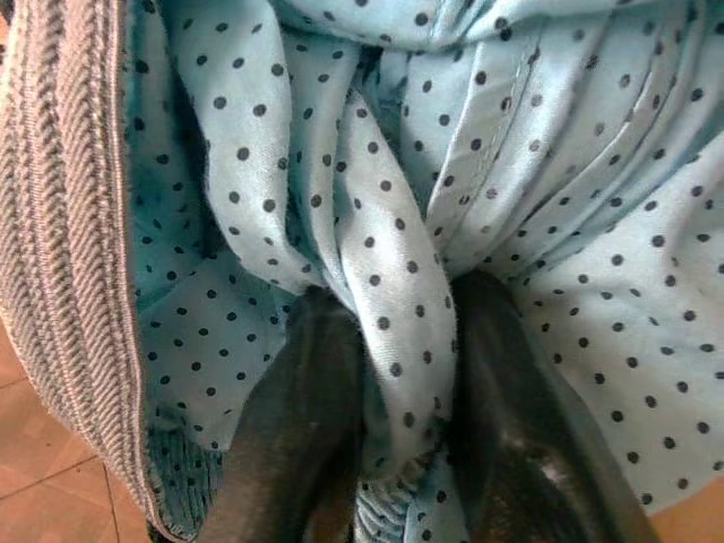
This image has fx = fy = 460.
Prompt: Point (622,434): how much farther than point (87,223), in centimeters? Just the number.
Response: 2.2

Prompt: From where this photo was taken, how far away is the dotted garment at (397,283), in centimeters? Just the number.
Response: 6.7

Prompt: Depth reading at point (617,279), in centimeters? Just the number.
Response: 8.5

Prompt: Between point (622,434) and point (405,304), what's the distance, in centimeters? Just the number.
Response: 5.4

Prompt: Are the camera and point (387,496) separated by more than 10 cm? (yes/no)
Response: no

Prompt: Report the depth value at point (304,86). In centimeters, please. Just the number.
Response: 7.0

